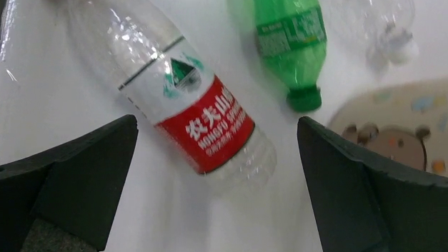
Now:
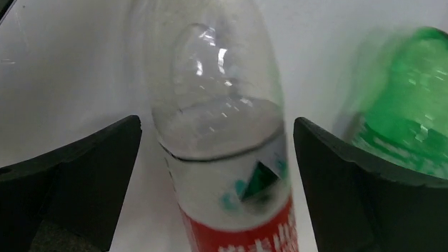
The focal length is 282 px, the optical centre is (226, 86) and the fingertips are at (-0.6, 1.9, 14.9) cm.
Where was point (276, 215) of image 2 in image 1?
[208, 90]
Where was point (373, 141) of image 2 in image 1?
[262, 31]
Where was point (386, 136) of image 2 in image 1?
[266, 22]
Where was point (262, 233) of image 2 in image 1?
[205, 104]
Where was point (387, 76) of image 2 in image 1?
out of view
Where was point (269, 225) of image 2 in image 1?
[206, 97]
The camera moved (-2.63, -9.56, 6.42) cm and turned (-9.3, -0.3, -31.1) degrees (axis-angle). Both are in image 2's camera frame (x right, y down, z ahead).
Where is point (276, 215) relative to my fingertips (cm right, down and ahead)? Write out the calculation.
Same point in image 1: (208, 90)
Lens distortion: small
Without the rotation = (208, 90) rotated by (9.3, 0.3, 31.1) degrees = (222, 36)
Parallax in y = 36 - 215 = -179 px
Pixels from centre = 36 - 86 = -50 px
Depth = (focal length * move down - pixels from centre * move ahead) / parallax = (282 * (-9.56) - (-50) * 6.42) / (-179) = (-2695.92 - (-321)) / (-179) = -2374.92 / (-179) = 13.3 cm
Right of the camera = (x - centre x) * depth / focal length = (276 - 226) * 13.3 / 282 = 2.4 cm
Down from the camera = (y - centre y) * depth / focal length = (215 - 86) * 13.3 / 282 = 6.1 cm
Offset = (right, down, depth) - fingertips = (2.4, 6.1, 13.3) - (-0.6, 1.9, 14.9) = (3.0, 4.2, -1.6) cm
Between the fingers? maybe
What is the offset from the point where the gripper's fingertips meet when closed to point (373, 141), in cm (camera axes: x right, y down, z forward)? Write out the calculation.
Same point in image 1: (262, 31)
Lens distortion: small
Without the rotation = (262, 31) rotated by (9.3, 0.3, 31.1) degrees = (301, 12)
Parallax in y = 12 - 141 = -129 px
Pixels from centre = 12 - 86 = -74 px
Depth = (focal length * move down - pixels from centre * move ahead) / parallax = (282 * (-9.56) - (-74) * 6.42) / (-129) = (-2695.92 - (-475.08)) / (-129) = -2220.84 / (-129) = 17.2 cm
Right of the camera = (x - centre x) * depth / focal length = (373 - 226) * 17.2 / 282 = 9.0 cm
Down from the camera = (y - centre y) * depth / focal length = (141 - 86) * 17.2 / 282 = 3.4 cm
Offset = (right, down, depth) - fingertips = (9.0, 3.4, 17.2) - (-0.6, 1.9, 14.9) = (9.6, 1.5, 2.3) cm
Between the fingers? no
